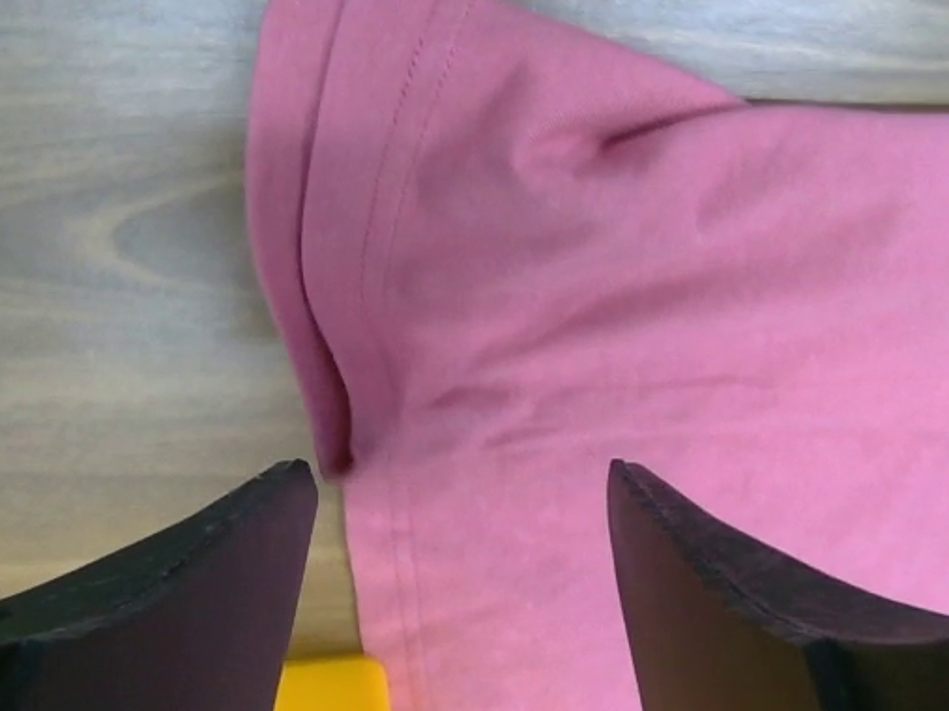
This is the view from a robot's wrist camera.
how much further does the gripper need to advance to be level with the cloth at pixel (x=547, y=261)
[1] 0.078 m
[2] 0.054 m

[2] 0.054 m

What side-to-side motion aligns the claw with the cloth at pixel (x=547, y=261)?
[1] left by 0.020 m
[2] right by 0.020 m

[2] right by 0.020 m

